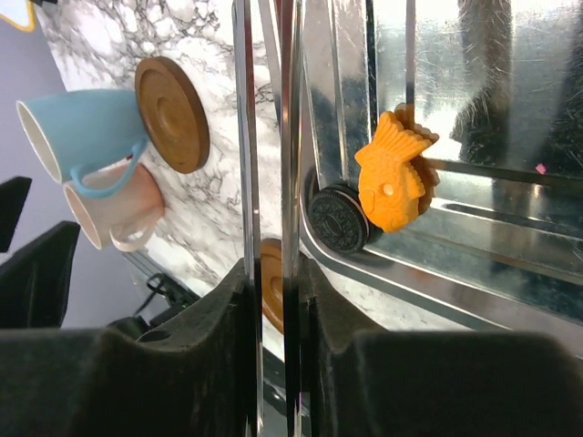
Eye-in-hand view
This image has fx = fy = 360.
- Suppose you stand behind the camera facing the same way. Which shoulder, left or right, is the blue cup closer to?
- Left.
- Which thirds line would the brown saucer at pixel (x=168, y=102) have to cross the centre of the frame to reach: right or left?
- Right.
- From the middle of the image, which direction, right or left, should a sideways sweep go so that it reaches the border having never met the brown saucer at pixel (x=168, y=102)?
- Right.
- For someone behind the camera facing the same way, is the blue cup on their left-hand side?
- Yes.
